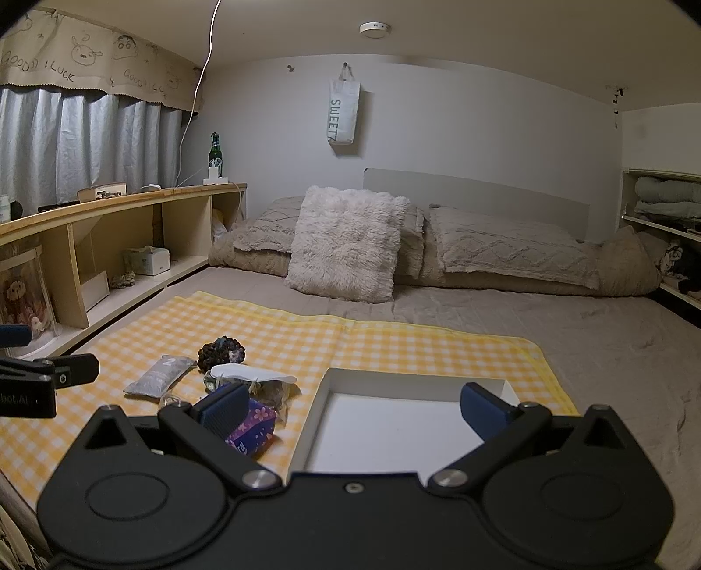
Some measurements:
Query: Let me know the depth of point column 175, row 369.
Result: ~52.6 centimeters.
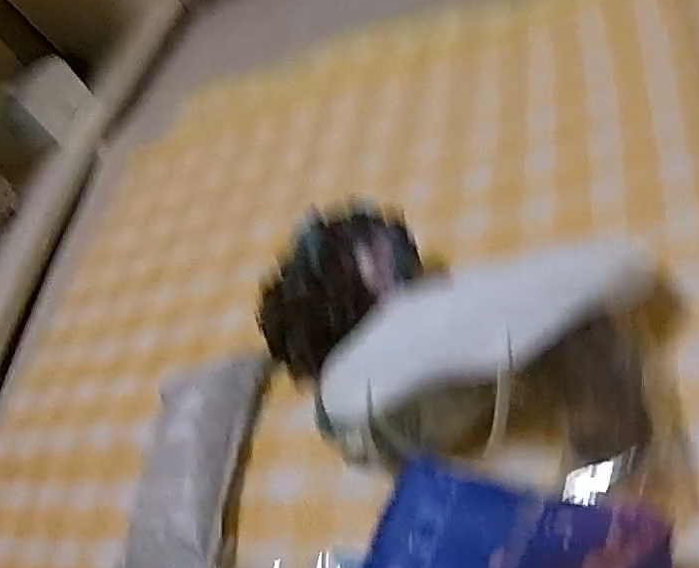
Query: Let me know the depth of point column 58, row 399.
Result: ~50.6 centimeters.
